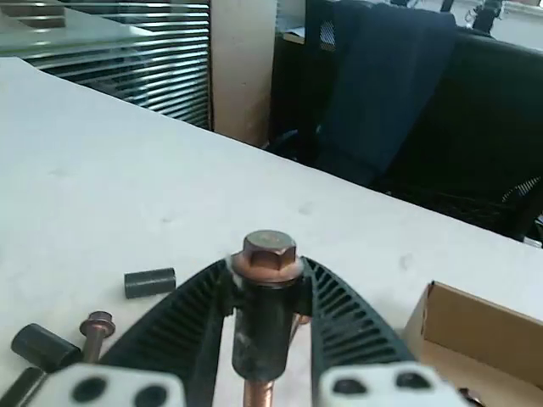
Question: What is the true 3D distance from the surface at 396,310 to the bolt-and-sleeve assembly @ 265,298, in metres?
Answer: About 0.229 m.

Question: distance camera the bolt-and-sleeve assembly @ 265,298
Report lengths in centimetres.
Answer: About 11.5 cm.

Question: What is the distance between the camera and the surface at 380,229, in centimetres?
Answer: About 41.3 cm.

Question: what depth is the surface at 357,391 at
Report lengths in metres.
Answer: About 0.075 m.

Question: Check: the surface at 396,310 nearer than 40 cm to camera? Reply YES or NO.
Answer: YES.

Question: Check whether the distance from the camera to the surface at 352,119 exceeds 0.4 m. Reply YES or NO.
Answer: YES.

